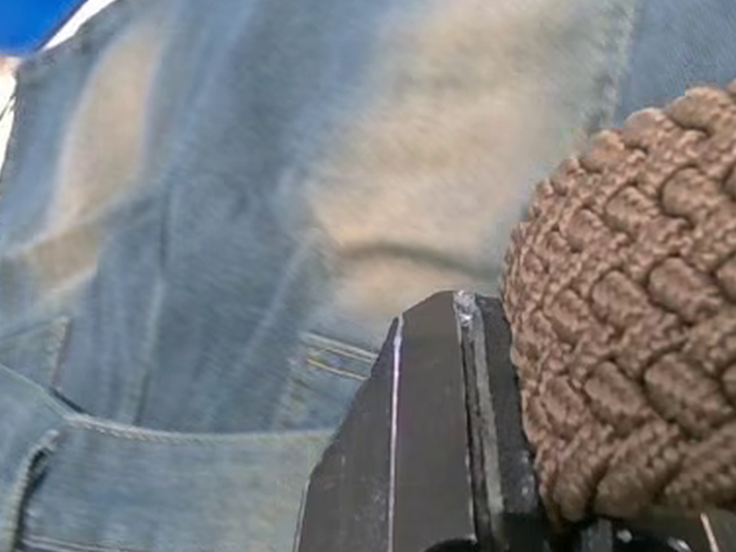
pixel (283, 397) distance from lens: 24.5 cm
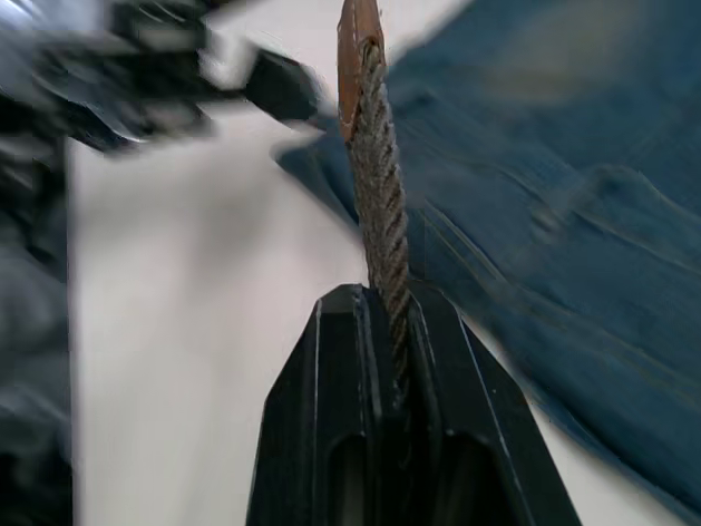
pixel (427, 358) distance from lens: 6.3 cm
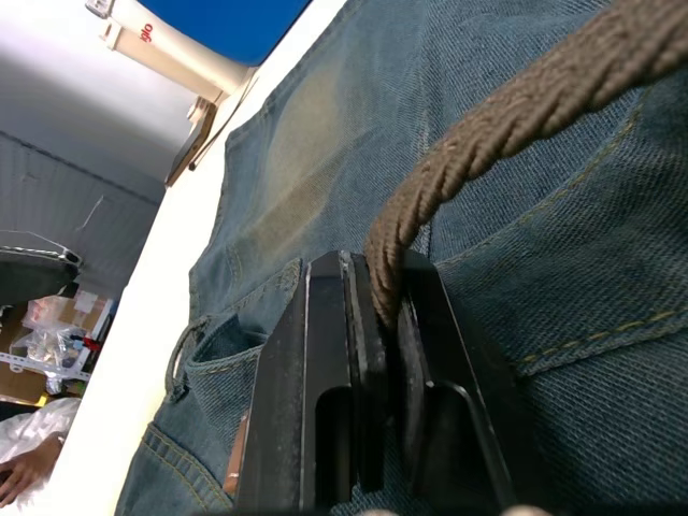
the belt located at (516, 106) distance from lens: 6.2 cm
